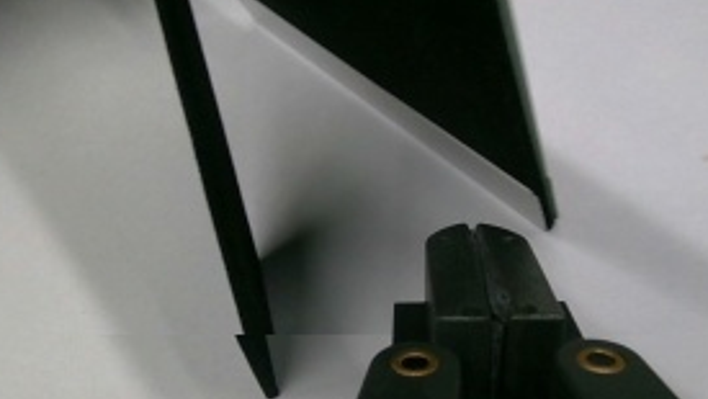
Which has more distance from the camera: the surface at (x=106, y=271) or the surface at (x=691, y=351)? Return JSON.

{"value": "surface at (x=106, y=271)"}

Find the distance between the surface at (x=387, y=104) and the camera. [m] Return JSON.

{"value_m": 0.204}

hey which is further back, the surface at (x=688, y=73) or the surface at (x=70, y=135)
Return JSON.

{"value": "surface at (x=70, y=135)"}

